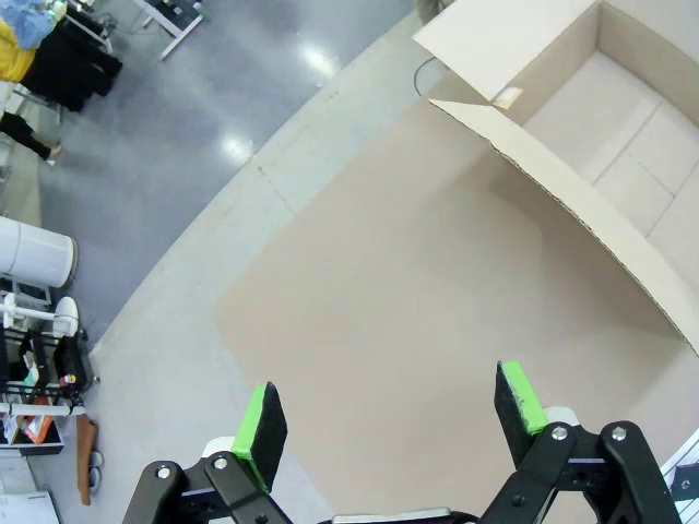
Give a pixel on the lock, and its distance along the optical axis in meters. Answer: lock not found
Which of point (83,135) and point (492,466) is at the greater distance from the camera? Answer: point (83,135)
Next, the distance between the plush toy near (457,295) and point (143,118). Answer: no plush toy in this image
